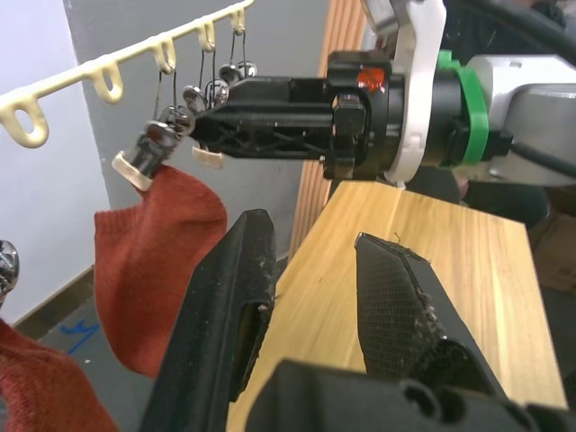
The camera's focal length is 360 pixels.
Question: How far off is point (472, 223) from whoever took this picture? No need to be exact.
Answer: 46 centimeters

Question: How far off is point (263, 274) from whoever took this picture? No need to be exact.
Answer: 7 centimeters

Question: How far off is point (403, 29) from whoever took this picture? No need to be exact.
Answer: 14 centimeters

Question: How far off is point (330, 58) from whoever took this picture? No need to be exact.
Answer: 15 centimeters

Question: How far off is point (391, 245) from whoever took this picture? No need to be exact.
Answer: 9 centimeters

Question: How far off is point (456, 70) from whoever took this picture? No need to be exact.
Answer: 15 centimeters

